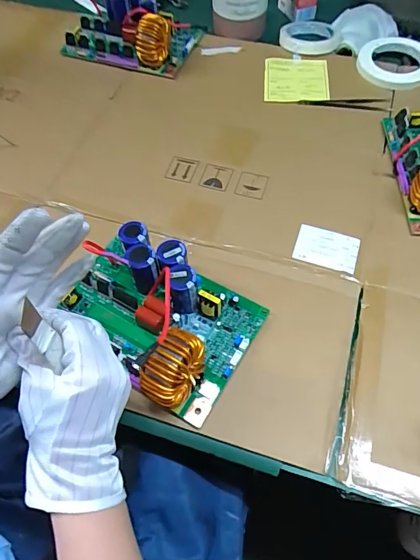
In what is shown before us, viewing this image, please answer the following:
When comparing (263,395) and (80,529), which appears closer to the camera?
(80,529)

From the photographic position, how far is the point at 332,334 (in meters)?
0.421

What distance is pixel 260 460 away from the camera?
37.0 cm

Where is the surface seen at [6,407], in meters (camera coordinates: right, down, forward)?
(-0.229, 0.143, 0.470)

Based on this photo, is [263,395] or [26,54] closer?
[263,395]

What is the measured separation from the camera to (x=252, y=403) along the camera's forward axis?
0.389 meters

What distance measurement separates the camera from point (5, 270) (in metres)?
0.278

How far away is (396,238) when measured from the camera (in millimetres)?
485

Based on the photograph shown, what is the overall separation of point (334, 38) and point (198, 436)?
61.6cm

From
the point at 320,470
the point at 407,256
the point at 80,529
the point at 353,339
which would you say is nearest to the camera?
the point at 80,529

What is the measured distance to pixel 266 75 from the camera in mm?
624

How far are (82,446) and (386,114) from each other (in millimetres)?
567

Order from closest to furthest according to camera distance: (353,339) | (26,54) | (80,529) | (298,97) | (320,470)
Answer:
(80,529) < (320,470) < (353,339) < (298,97) < (26,54)

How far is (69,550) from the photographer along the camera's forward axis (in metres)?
0.278

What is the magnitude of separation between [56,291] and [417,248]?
391 mm

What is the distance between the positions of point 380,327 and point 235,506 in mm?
252

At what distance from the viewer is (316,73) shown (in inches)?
23.90

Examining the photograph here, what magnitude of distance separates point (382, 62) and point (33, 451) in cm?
69.4

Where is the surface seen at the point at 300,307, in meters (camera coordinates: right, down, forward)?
(0.096, 0.030, 0.440)

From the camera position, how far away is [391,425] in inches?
14.75

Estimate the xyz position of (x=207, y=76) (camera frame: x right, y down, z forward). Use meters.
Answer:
(-0.003, -0.297, 0.616)

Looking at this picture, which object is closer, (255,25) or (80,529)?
(80,529)

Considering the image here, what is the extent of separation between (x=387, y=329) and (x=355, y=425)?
106mm
